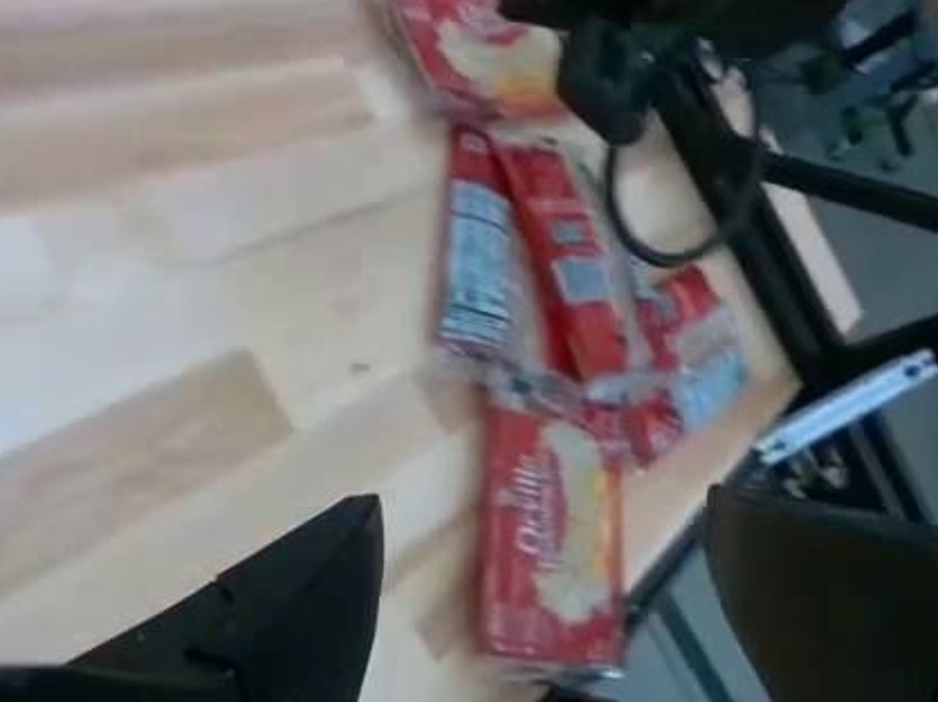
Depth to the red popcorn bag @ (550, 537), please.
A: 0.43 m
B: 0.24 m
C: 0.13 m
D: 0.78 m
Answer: A
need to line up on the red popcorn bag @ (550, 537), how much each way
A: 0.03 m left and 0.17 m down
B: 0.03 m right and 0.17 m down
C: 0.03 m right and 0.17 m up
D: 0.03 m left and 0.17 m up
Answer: B
